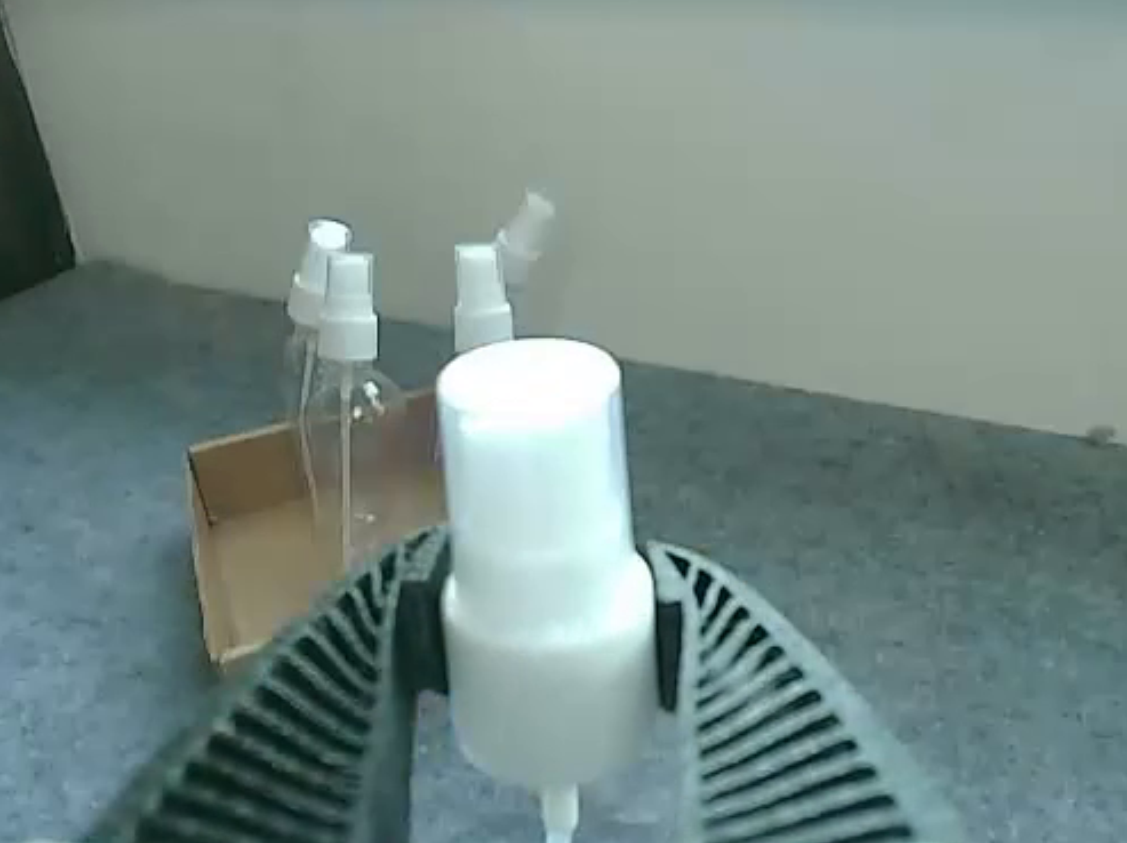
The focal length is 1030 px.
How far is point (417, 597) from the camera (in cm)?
11.4
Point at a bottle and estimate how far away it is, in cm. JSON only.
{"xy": [353, 412], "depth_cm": 40.2}
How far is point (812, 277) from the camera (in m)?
0.53
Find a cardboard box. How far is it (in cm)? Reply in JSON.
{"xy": [261, 565], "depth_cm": 45.3}
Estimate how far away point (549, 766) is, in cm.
11.2
